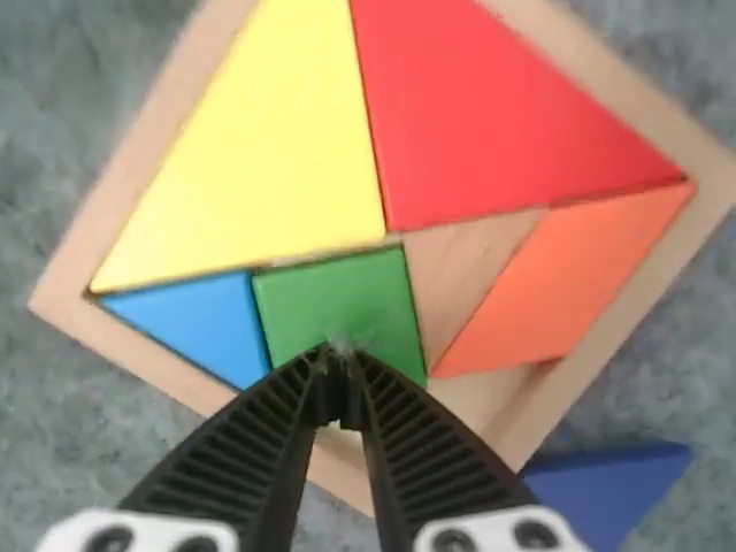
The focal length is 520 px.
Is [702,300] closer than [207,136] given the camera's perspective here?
No

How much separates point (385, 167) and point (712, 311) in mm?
95

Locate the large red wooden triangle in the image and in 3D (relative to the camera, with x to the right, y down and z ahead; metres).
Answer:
(483, 104), at (0.027, -0.036, 0.114)

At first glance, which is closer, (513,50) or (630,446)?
(513,50)

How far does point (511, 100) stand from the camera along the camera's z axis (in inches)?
4.51

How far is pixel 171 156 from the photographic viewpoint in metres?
0.116

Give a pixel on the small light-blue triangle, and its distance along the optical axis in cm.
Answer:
(190,323), 12.3 cm

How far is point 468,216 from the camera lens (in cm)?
11.8

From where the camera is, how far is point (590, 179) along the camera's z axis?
118 mm

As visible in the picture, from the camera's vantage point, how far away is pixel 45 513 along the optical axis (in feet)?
0.467

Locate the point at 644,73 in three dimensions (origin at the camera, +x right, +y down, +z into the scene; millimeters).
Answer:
(67, -47, 124)

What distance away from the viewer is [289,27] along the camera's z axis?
11.1cm

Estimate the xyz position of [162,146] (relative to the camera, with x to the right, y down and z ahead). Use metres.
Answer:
(-0.044, -0.027, 0.116)

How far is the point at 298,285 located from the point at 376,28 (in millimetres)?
58

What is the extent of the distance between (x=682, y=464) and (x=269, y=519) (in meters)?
0.112

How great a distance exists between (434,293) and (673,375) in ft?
0.237

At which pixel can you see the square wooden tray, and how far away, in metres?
(136, 173), 0.117 metres

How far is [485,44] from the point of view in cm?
11.2

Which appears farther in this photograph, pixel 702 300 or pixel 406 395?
pixel 702 300

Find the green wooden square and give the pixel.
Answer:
(339, 304)

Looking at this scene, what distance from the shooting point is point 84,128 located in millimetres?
125

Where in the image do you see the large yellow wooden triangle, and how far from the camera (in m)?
(266, 161), 0.116 m

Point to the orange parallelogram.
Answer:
[564, 277]
